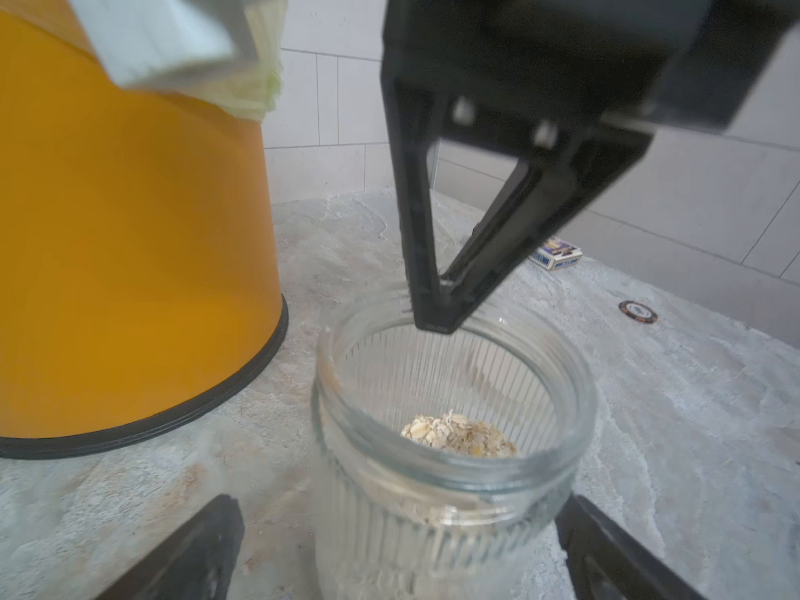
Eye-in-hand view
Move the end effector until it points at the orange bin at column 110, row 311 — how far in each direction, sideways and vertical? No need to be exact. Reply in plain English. Jog 0.14 m left and 0.01 m up.
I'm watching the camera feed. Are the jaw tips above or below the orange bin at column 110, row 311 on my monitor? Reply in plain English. In the image, the jaw tips are below the orange bin at column 110, row 311.
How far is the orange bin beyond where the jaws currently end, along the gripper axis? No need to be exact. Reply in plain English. It's 0.09 m.
